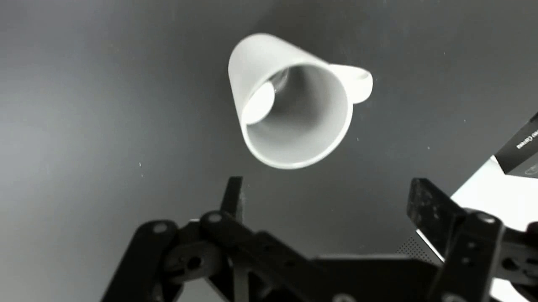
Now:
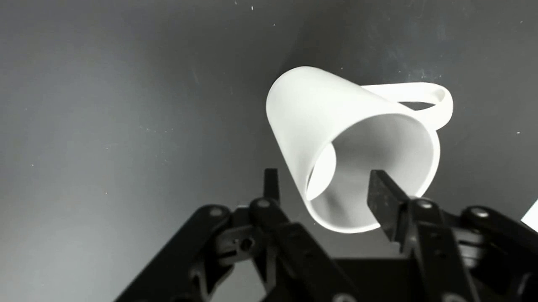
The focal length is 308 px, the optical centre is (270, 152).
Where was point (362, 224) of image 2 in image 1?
[280, 161]
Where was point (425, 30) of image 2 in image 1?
[371, 35]
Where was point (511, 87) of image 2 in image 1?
[431, 106]
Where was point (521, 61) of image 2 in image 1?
[441, 86]
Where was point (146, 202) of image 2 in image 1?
[96, 122]
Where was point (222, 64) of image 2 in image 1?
[196, 11]
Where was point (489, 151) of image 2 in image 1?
[405, 157]
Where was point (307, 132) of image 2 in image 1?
[251, 71]
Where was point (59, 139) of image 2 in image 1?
[27, 35]
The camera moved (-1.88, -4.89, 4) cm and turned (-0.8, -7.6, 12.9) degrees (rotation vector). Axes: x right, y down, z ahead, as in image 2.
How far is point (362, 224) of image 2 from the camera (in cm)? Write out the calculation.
Match in image 1: (280, 161)
Lens distortion: small
With the camera's turn undone = (280, 161) rotated by (0.8, 7.6, -12.9) degrees = (322, 150)
Shift in y = 150 − 224 = -74 px
Pixels from centre = 150 − 152 = -2 px
Depth = (focal length × move down − pixels from centre × move ahead) ÷ shift = (308 × (-4.89) − (-2) × 4) ÷ (-74) = (-1506.12 − (-8)) ÷ (-74) = -1498.12 ÷ (-74) = 20.2 cm
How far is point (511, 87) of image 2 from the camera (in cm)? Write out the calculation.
Match in image 1: (431, 106)
Lens distortion: small
With the camera's turn undone = (431, 106) rotated by (0.8, 7.6, -12.9) degrees = (471, 55)
Shift in x = 471 − 511 = -40 px
Pixels from centre = 471 − 270 = 201 px
Depth = (focal length × move right − pixels from centre × move ahead) ÷ shift = (308 × (-1.88) − 201 × 4) ÷ (-40) = (-579.04 − 804) ÷ (-40) = -1383.04 ÷ (-40) = 34.6 cm
